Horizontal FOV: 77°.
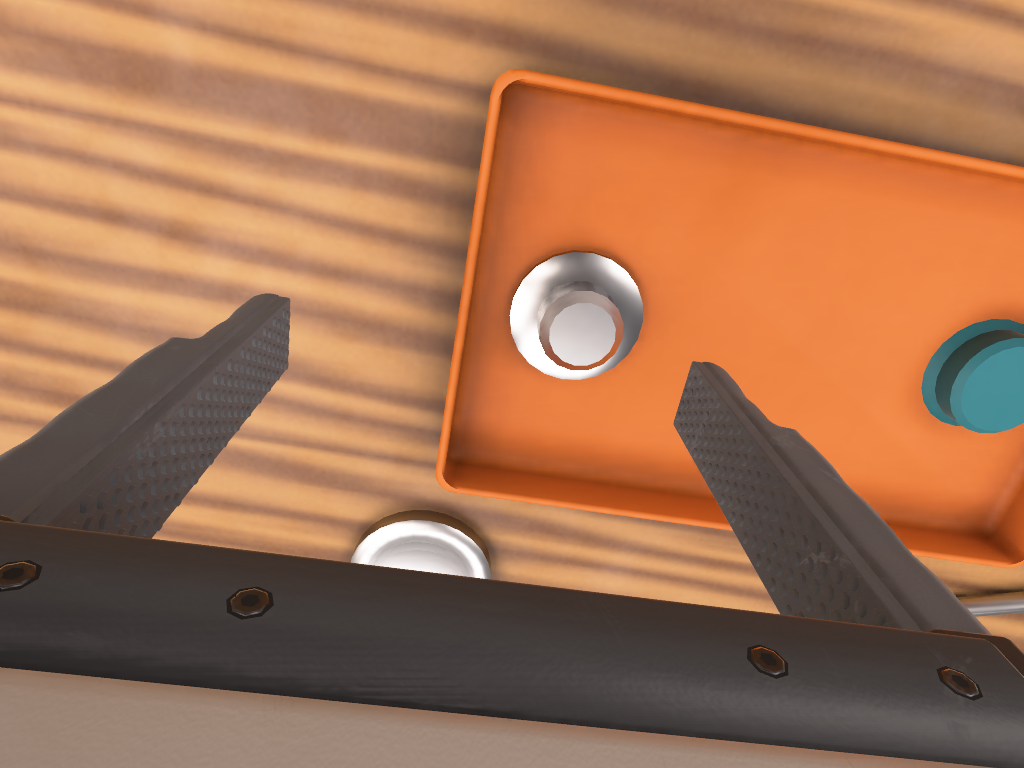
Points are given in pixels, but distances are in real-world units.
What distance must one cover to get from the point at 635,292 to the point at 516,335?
0.184 feet

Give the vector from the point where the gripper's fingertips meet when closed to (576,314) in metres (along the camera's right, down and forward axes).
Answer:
(0.033, -0.022, 0.054)

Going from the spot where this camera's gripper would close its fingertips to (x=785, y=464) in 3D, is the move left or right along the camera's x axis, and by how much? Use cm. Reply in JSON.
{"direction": "right", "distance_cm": 7.1}

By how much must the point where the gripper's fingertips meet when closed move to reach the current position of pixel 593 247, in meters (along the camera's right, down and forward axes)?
(0.042, -0.053, 0.069)

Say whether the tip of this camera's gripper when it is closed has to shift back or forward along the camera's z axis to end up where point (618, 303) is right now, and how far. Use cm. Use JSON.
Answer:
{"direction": "forward", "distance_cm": 7.3}

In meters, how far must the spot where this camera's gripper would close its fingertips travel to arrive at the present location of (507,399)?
0.099

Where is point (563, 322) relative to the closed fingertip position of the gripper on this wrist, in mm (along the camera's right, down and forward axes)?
(28, -19, 56)

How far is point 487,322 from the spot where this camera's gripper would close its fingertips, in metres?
0.085

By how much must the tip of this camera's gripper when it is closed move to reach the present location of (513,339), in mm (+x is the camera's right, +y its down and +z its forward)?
(7, -14, 86)

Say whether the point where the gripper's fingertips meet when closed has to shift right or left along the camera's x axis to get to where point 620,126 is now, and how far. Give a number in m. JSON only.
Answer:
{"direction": "right", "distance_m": 0.051}

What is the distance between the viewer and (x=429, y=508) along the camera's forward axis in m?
0.335

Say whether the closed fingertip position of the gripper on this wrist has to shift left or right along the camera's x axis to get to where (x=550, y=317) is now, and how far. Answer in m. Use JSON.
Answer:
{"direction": "right", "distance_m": 0.023}

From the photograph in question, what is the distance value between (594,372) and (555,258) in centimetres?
5.7

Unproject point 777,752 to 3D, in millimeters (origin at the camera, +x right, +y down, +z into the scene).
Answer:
(26, 36, 62)

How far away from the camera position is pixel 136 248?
0.278 meters

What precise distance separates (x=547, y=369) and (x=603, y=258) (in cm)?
5.6

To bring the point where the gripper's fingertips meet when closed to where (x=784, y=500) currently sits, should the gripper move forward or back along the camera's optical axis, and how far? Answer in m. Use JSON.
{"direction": "back", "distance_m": 0.067}

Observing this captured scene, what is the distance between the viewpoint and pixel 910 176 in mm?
268

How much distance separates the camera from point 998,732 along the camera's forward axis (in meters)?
0.070

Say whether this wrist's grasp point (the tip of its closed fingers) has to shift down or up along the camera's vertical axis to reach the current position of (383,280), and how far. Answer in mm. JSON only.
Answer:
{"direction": "up", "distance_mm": 40}
